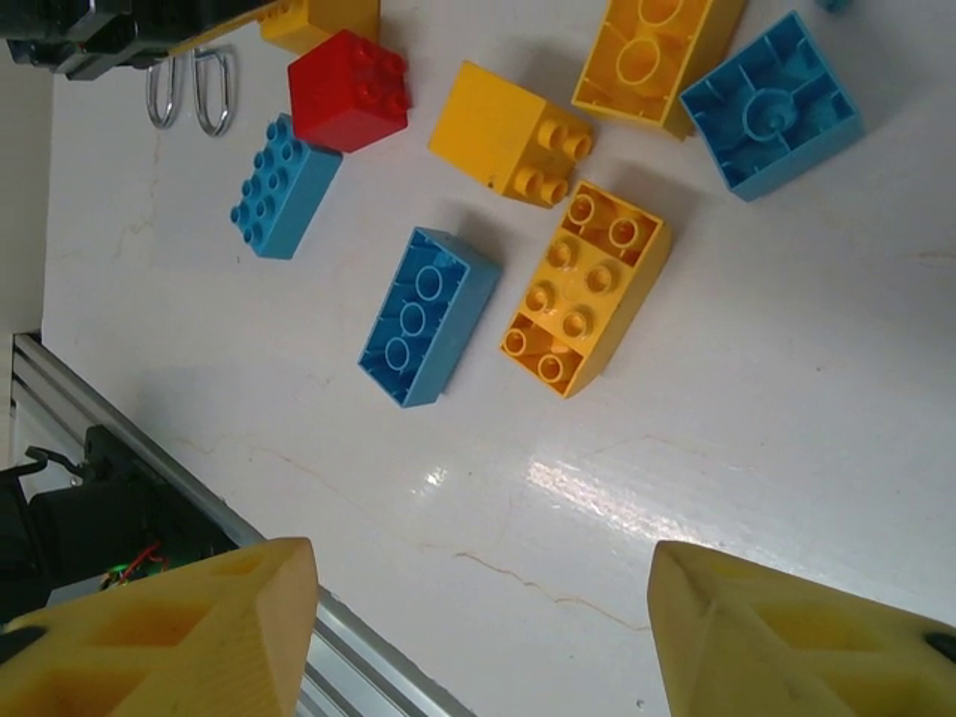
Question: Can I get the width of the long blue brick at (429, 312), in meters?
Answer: I'd estimate 0.037 m.

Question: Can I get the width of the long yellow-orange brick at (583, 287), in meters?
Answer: I'd estimate 0.035 m.

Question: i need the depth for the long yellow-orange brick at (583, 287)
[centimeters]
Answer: The depth is 18.5 cm.

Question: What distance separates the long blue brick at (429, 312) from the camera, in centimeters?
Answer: 22.3 cm or so.

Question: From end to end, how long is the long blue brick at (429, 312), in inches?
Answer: I'd guess 2.6 in.

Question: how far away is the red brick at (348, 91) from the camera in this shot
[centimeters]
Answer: 22.9 cm.

